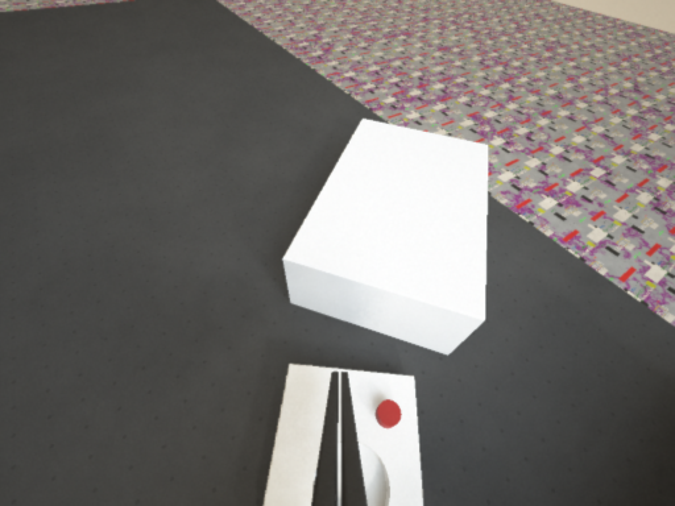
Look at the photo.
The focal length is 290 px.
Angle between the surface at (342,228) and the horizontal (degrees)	0
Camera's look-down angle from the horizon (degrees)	52
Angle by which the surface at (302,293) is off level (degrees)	90
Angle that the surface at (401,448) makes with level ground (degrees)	0
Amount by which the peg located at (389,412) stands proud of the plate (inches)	0.3
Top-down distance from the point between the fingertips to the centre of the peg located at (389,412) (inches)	0.8
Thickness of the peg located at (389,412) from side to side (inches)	0.4
